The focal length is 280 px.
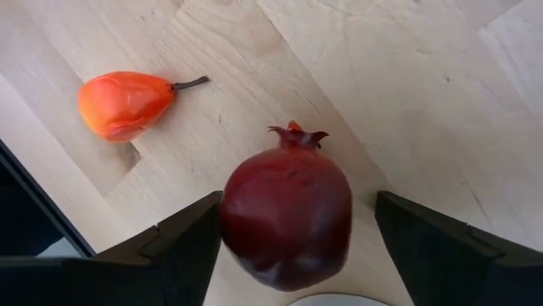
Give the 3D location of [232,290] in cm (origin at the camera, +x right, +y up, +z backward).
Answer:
(-2.1, -7.2, -14.4)

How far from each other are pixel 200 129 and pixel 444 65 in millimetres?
93

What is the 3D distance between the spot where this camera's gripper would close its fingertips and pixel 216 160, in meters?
0.041

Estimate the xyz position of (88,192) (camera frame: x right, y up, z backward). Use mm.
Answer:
(-110, -23, -162)

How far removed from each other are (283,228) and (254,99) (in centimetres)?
5.3

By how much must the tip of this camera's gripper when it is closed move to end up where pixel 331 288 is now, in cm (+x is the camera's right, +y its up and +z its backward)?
(1.6, -4.2, -1.3)

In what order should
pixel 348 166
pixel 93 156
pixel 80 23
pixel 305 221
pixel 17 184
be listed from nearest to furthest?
1. pixel 305 221
2. pixel 348 166
3. pixel 80 23
4. pixel 93 156
5. pixel 17 184

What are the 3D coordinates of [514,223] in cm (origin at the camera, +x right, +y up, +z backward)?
(7.9, -2.3, -8.9)

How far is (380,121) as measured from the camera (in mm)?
93

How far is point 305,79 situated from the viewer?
0.098 metres

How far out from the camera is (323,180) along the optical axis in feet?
0.272

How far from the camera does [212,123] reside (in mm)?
117

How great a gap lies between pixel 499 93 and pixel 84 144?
0.607 ft

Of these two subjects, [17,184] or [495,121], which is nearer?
[495,121]

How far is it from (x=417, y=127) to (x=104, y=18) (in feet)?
0.444

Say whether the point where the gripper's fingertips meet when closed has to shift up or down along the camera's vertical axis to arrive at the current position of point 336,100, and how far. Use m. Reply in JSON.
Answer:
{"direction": "up", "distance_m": 0.038}

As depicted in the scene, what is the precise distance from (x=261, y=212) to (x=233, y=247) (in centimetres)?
1.8

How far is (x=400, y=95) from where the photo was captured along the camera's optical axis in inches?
3.50

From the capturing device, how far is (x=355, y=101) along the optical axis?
0.094 m

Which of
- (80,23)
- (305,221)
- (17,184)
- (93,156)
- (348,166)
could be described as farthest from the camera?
(17,184)

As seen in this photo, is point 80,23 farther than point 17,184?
No

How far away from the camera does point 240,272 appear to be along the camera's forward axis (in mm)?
138

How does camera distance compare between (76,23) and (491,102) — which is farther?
(76,23)

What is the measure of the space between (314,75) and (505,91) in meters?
0.057

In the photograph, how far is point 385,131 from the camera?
3.69 inches

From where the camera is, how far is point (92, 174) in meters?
0.155

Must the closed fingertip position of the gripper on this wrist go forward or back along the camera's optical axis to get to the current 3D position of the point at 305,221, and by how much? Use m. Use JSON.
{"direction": "back", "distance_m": 0.031}
